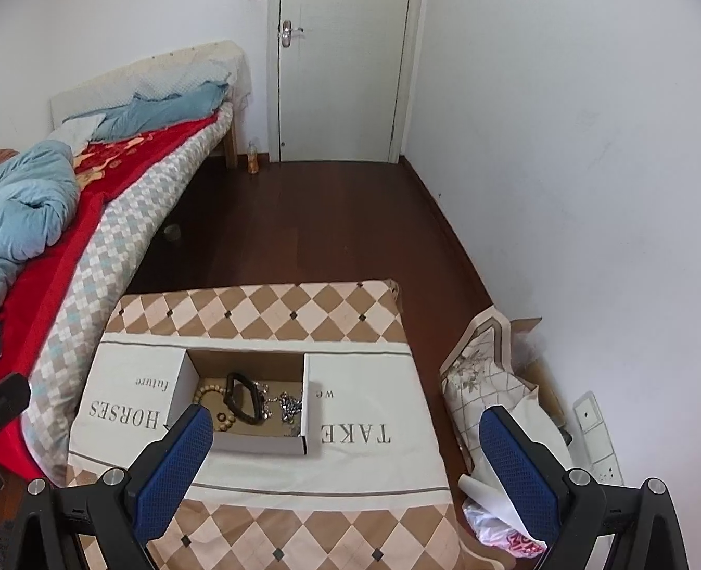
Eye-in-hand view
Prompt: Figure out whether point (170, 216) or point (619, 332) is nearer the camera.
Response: point (619, 332)

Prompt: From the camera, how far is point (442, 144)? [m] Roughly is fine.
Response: 1.5 metres

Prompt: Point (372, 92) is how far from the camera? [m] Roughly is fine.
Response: 1.9 metres

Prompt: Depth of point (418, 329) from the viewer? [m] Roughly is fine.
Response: 1.1 metres

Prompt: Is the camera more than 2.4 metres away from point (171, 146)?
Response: no

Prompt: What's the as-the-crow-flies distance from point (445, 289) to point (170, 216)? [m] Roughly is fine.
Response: 1.5 metres

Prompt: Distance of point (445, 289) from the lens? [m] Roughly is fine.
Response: 1.3 metres

